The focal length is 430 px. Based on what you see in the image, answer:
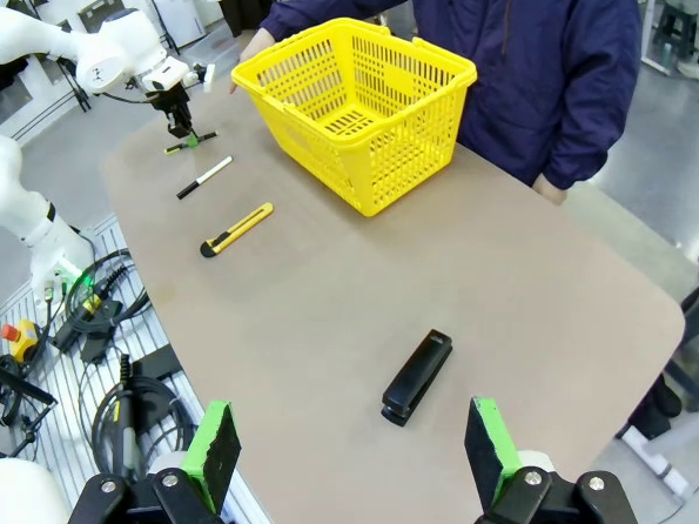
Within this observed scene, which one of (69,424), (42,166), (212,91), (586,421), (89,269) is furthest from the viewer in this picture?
(42,166)

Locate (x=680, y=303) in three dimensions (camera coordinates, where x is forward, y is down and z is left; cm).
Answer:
(139.1, 16.1, -138.4)

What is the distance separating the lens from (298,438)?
485 mm

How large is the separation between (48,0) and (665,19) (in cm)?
537.6

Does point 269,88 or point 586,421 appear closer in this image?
point 586,421

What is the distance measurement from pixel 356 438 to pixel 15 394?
2.629 feet

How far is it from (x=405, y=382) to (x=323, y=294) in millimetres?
194

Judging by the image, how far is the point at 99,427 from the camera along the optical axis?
2.196 ft

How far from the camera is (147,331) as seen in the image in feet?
2.62

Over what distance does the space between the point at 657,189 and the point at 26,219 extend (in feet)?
8.15

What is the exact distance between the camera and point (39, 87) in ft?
10.21

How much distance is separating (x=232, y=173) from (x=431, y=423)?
0.59 metres

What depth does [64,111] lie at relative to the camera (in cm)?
344.1

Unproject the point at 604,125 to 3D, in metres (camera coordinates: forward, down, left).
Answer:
(0.570, -0.220, -0.405)

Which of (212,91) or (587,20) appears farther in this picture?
(212,91)

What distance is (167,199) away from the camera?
2.631 feet

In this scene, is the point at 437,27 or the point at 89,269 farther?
the point at 89,269

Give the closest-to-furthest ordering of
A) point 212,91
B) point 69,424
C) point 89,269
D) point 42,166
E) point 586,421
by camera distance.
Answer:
point 586,421, point 69,424, point 89,269, point 212,91, point 42,166

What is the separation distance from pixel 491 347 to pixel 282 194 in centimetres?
43.8

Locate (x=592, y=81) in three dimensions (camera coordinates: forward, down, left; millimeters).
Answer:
(531, -275, -367)

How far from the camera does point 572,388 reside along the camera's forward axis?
458mm

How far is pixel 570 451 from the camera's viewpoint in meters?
0.41

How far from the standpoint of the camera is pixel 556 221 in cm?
60.3
